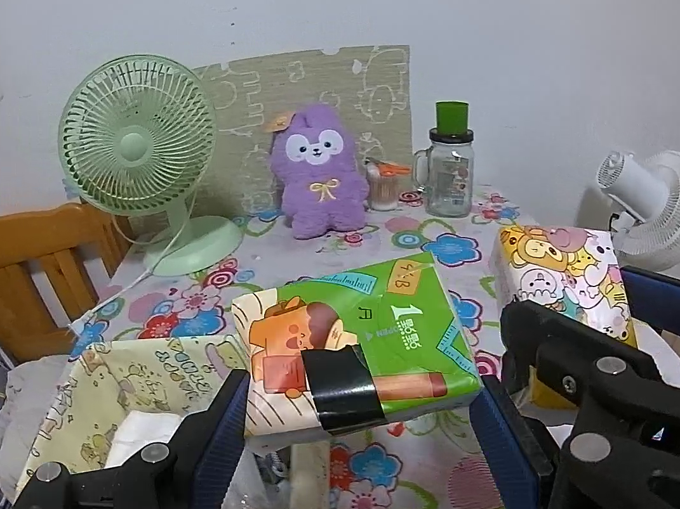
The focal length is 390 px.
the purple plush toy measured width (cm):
12.1
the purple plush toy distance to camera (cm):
58.1
